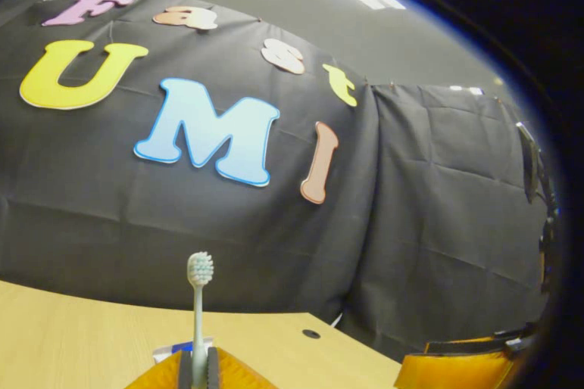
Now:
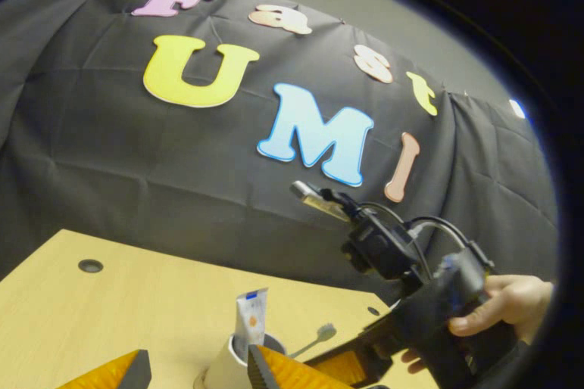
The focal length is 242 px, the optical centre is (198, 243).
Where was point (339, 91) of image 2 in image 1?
[239, 82]
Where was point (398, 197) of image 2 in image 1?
[319, 197]
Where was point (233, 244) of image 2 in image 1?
[110, 271]
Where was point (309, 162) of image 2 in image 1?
[199, 161]
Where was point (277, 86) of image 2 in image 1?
[165, 81]
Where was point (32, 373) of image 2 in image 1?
out of view
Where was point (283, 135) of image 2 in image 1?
[166, 132]
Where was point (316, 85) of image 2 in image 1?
[212, 77]
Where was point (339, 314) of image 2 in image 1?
[261, 343]
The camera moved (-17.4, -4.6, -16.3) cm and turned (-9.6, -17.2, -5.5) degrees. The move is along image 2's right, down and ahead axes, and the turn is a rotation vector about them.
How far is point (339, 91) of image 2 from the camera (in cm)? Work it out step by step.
In image 1: (239, 82)
Lens distortion: too large to triangulate
Depth ~ 66.0 cm
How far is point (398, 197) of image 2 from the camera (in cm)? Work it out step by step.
In image 1: (319, 197)
Lens distortion: too large to triangulate
Depth ~ 80.6 cm
